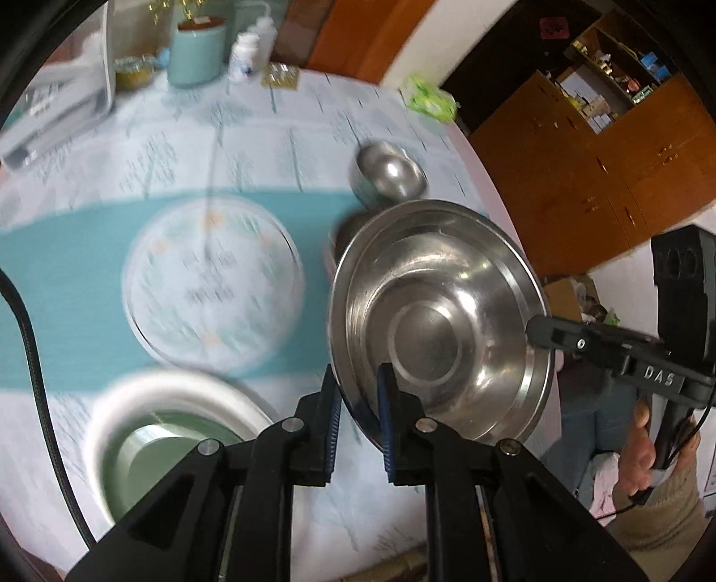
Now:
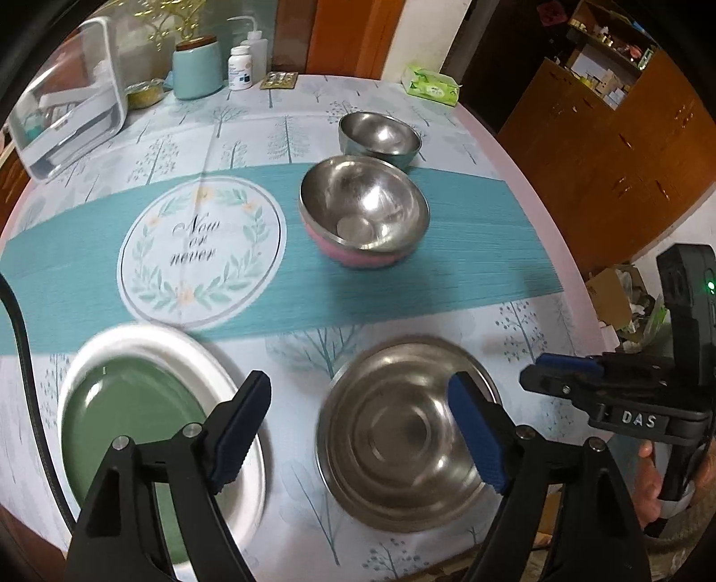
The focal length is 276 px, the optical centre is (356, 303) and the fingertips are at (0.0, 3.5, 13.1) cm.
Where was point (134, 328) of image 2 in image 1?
[166, 376]
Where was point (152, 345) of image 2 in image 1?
[191, 395]
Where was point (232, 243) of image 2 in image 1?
[251, 282]
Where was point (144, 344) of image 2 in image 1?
[182, 394]
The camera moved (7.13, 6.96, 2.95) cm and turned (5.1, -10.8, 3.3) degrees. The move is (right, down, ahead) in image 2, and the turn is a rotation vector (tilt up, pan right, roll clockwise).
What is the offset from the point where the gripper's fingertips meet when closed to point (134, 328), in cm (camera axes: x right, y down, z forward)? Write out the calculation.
Match in image 1: (166, 376)
Lens distortion: too large to triangulate
Depth by eye: about 18.6 cm
Right of the camera: about -19.7 cm
Down from the camera: about 2.2 cm
Offset = (right, down, depth) - fingertips = (-19.7, 2.2, 18.6) - (0.0, 3.5, 13.1) = (-19.7, -1.3, 5.5) cm
Between the fingers? no
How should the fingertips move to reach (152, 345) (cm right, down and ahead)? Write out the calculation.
Match in image 1: (191, 395)
Lens distortion: too large to triangulate
Depth by eye: about 18.7 cm
Right of the camera: about -17.5 cm
Down from the camera: about 3.6 cm
Offset = (right, down, depth) - fingertips = (-17.5, 3.6, 18.7) - (0.0, 3.5, 13.1) = (-17.5, 0.1, 5.6) cm
Between the fingers? no
